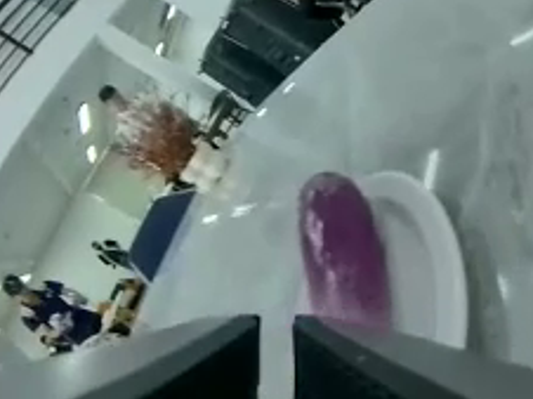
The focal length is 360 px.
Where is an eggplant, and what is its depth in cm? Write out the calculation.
Location: (340, 239)
Opposite edges: (302, 257), (384, 245)
Span in pixels = √((384 − 302)² + (257 − 245)²) = 83 px
Real span ≈ 4.7 cm
Depth = focal length × real span / span in pixels = 360 × 4.7 / 83 = 20.4 cm
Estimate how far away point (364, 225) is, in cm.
19.9
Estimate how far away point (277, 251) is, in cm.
35.1
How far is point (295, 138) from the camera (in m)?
0.486
